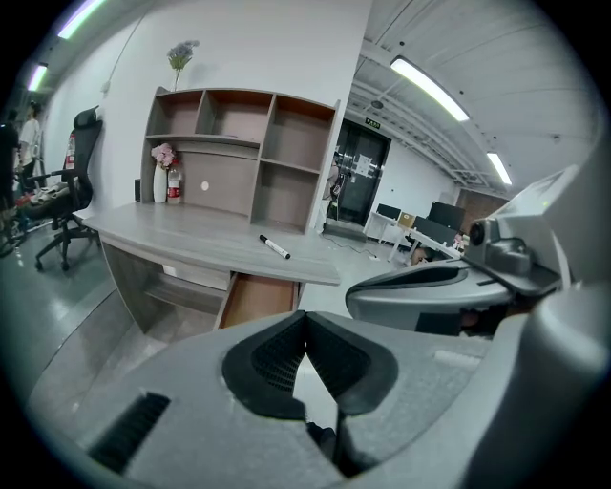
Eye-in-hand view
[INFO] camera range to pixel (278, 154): 61.4 cm
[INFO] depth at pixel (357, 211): 356.8 cm
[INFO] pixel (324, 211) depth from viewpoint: 273.2 cm
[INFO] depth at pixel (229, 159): 59.6 cm
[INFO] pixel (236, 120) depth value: 52.8 cm
